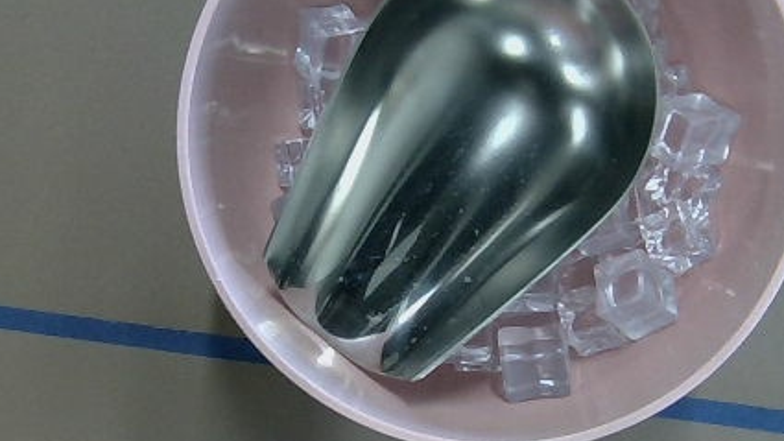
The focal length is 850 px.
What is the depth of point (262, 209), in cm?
31.8
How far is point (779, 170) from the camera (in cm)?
28.7
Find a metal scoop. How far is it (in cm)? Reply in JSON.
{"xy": [484, 131], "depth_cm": 27.7}
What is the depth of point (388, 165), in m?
0.286
